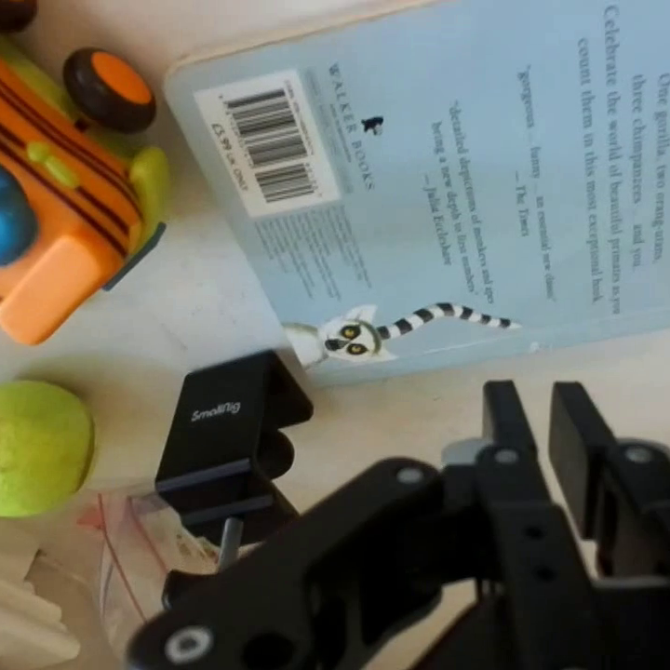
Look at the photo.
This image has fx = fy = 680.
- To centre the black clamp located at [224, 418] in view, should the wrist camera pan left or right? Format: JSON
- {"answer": "left"}
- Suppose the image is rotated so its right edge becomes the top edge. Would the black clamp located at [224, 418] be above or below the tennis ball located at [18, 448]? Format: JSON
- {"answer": "above"}
